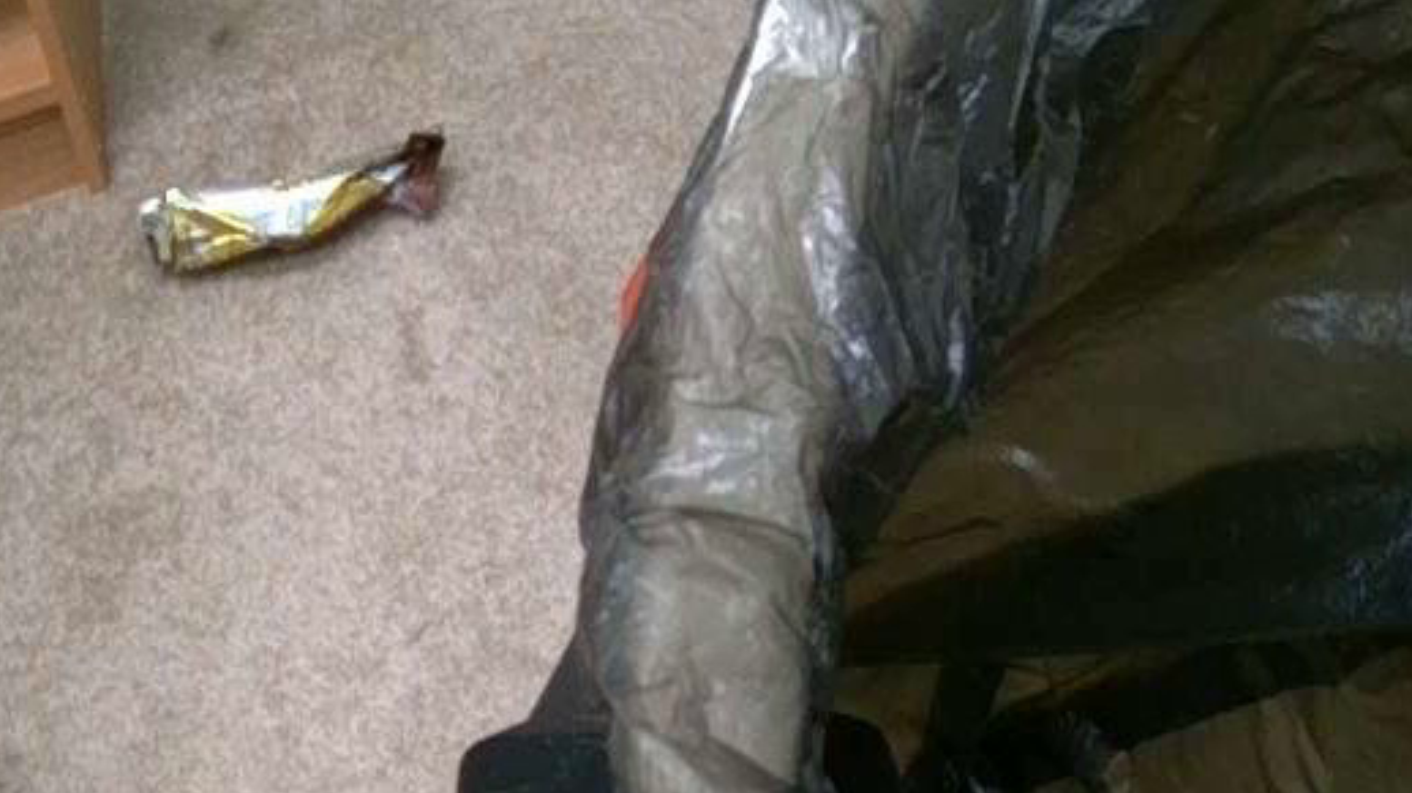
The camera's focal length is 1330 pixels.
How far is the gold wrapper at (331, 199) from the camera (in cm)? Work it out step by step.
True size ≈ 20.7 cm
Endpoints: (144, 242), (437, 176)
Apparent size = √((437 − 144)² + (242 − 176)²) = 300 px
Depth = focal length × true size / apparent size = 1330 × 20.7 / 300 = 91.8 cm
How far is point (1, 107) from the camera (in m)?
0.950
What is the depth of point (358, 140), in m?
0.984
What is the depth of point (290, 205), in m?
0.919
